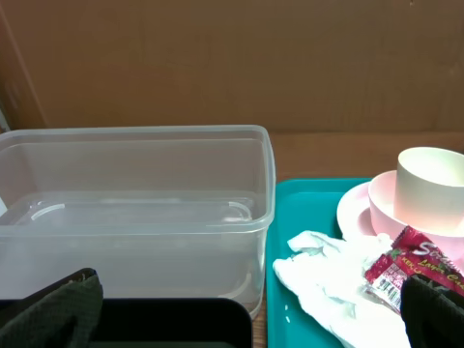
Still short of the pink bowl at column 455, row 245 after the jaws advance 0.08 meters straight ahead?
yes
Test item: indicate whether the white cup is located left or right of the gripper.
right
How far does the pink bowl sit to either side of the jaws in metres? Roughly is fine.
right by 0.18
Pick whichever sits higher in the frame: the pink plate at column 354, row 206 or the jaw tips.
the pink plate at column 354, row 206
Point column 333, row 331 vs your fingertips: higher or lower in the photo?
lower
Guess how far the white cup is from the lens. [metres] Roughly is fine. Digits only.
0.28
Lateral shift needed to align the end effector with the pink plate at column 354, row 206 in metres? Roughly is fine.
right by 0.12
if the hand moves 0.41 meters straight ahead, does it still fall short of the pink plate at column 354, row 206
no
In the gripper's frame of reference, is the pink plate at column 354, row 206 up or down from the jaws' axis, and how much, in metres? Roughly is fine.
down by 0.13
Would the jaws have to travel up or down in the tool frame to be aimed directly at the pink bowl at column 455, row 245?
down
